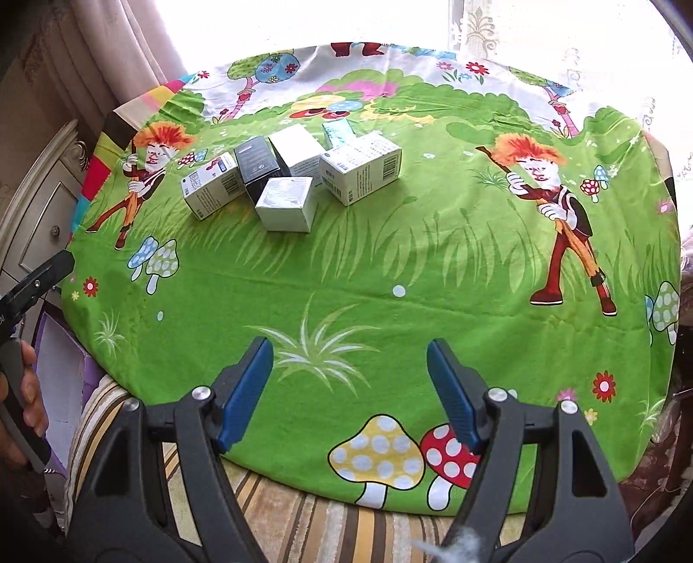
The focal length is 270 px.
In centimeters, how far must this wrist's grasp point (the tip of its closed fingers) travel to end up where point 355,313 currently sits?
6.8

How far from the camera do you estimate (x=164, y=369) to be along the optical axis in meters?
0.19

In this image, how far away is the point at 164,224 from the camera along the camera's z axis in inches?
10.92

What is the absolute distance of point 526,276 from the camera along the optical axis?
7.57 inches

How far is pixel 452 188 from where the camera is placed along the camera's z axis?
247 mm

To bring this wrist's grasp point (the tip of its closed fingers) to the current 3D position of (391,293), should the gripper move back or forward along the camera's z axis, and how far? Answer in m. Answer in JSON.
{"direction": "forward", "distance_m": 0.072}

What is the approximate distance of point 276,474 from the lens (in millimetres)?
143

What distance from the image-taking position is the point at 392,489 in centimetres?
13.2

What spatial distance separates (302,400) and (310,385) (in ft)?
0.04

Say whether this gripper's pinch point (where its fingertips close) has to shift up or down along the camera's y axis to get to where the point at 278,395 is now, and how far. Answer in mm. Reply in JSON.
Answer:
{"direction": "down", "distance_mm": 56}

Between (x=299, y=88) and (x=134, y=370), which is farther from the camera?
(x=299, y=88)

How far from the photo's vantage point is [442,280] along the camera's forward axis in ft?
0.66

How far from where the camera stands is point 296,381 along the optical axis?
177 mm

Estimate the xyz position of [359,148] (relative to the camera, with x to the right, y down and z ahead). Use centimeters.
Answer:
(0.8, -11.1, 22.8)

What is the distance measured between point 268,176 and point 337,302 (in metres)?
0.14

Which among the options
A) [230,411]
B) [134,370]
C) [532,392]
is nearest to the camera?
[230,411]

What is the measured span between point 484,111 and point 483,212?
21.6 cm

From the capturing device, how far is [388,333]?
0.614 feet

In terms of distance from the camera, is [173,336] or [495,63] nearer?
[173,336]

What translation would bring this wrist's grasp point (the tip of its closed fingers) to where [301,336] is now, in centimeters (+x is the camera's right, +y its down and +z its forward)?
(-3.8, 1.4, 6.4)

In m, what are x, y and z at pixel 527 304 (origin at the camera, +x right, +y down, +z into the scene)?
(0.143, 0.029, 0.181)

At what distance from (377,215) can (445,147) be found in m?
0.14

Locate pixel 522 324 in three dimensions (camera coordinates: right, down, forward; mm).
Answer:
(134, 44, 174)

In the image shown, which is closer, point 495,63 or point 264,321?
point 264,321

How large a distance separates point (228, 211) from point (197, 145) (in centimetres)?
21.7

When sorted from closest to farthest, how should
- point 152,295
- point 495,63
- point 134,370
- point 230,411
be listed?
point 230,411, point 134,370, point 152,295, point 495,63

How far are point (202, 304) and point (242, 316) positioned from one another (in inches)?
1.83
